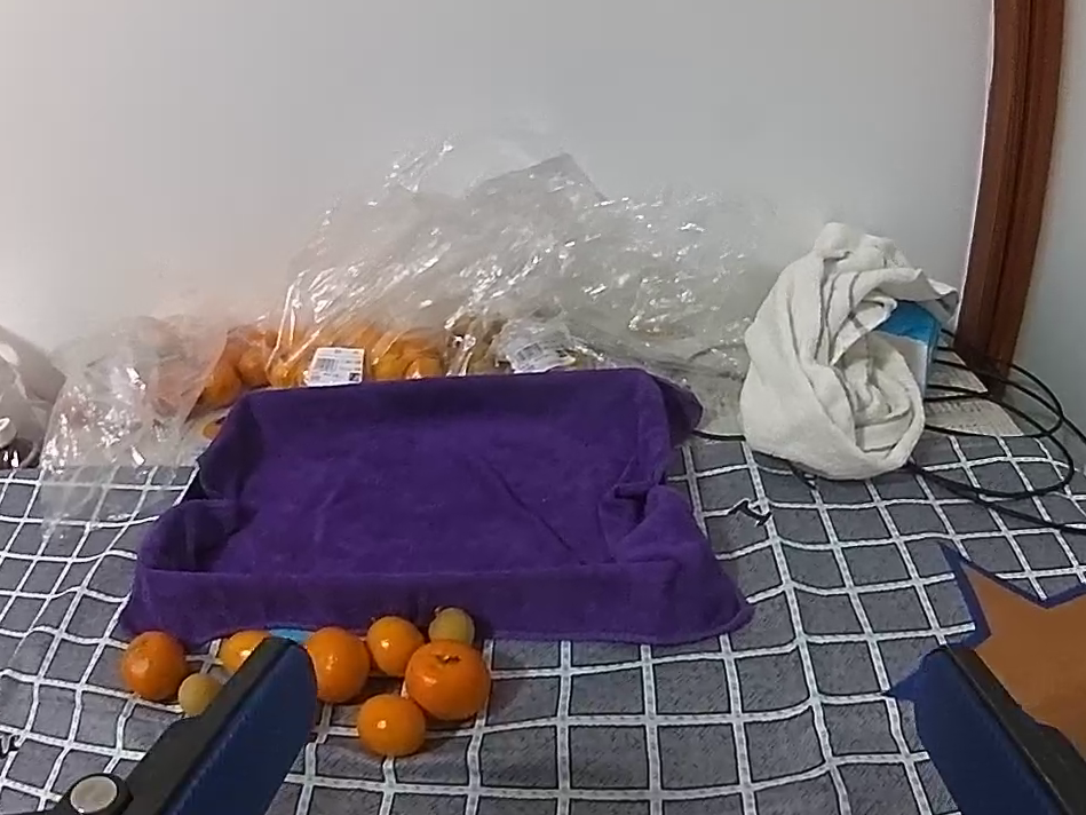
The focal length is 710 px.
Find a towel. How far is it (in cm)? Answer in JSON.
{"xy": [521, 504], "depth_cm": 45.9}
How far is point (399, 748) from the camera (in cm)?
30.5
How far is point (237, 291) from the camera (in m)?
0.637
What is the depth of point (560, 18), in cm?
53.1
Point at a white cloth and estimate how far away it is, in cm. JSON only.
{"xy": [832, 401], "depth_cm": 45.1}
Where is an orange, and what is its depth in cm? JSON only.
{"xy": [451, 679], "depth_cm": 32.1}
